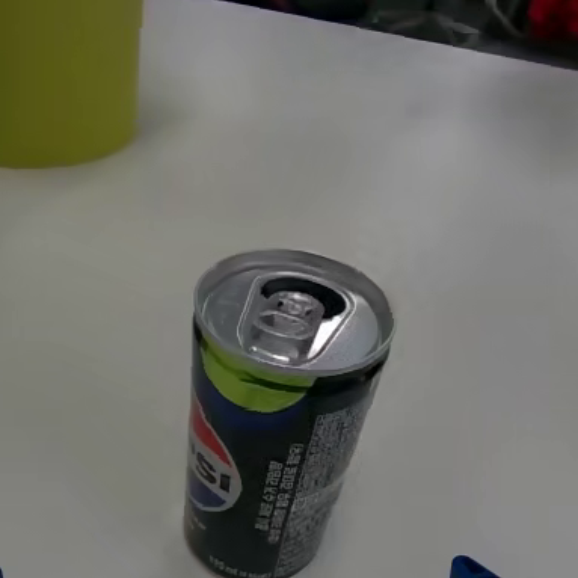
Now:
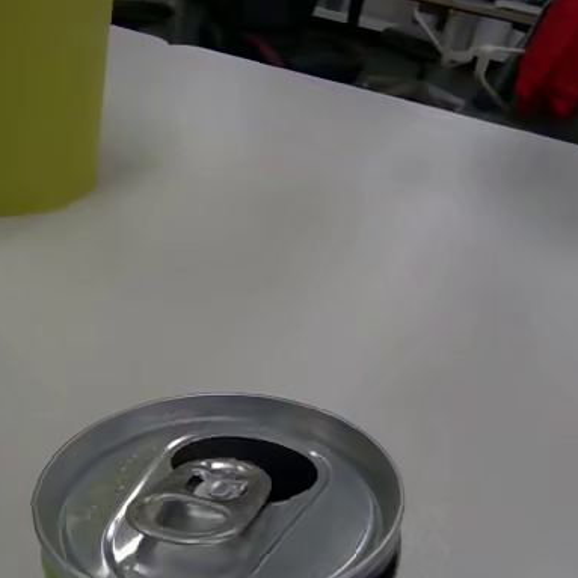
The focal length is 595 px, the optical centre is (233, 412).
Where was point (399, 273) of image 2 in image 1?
[406, 200]
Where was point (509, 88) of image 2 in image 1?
[522, 14]
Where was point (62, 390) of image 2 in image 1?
[137, 302]
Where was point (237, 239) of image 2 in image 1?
[264, 177]
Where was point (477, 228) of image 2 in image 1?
[478, 157]
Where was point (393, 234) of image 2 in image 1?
[401, 166]
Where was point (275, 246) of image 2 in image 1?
[297, 182]
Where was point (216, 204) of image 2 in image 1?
[243, 148]
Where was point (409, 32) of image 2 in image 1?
out of view
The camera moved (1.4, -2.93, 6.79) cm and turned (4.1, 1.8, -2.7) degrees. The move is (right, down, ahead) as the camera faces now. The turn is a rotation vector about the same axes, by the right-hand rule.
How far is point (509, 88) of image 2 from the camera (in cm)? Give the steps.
Same point in image 1: (522, 14)
Lens distortion: small
Without the rotation = (522, 14) rotated by (-4.1, -1.8, 2.7) degrees = (504, 91)
Parallax in x = 504 - 509 = -5 px, too small to triangulate
Depth ~ 233.6 cm
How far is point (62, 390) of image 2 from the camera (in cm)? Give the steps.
Same point in image 1: (137, 302)
Lens distortion: small
Without the rotation = (137, 302) rotated by (-4.1, -1.8, 2.7) degrees = (123, 340)
Parallax in x = 123 - 62 = 61 px
Pixels from centre = 123 - 233 = -110 px
Depth = (focal length * move right - pixels from centre * move ahead) / parallax = (595 * 1.4 - (-110) * 6.79) / 61 = (833 - (-746.9)) / 61 = 1579.9 / 61 = 25.9 cm
